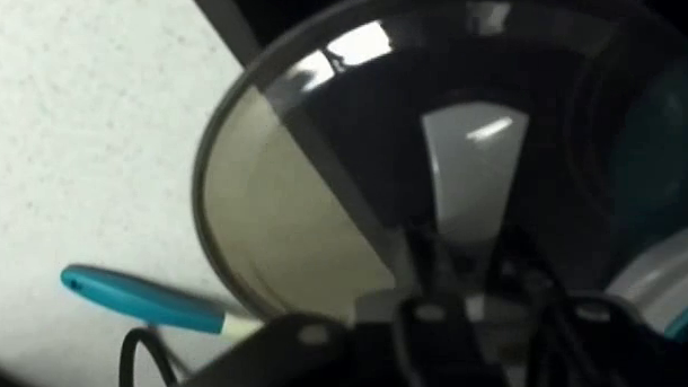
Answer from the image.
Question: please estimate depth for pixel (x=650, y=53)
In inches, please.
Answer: 6.4 inches.

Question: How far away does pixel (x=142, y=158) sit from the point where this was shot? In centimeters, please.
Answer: 29.7 centimeters.

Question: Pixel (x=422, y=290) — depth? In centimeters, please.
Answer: 14.0 centimeters.

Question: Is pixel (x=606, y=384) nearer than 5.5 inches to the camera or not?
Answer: Yes.

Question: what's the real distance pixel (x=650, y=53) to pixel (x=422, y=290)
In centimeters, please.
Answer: 6.7 centimeters.

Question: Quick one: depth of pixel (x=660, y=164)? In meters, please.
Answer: 0.181 meters.

